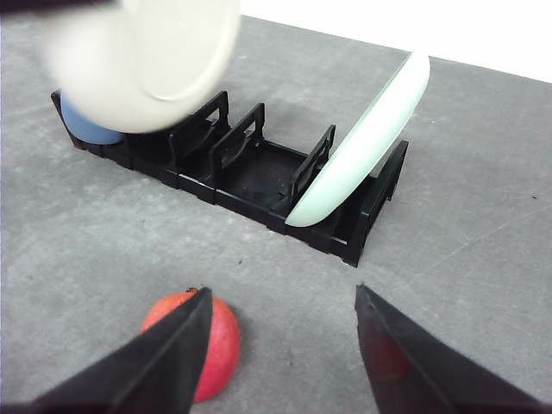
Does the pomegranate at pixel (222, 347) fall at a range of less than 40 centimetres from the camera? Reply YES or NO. YES.
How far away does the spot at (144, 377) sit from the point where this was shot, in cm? Approximately 7.5 centimetres.
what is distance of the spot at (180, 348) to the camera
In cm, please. Approximately 9.2 centimetres.
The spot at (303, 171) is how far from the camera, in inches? Approximately 15.7 inches.
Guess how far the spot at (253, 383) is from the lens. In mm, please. Approximately 316 millimetres.
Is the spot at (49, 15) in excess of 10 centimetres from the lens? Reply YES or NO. YES.
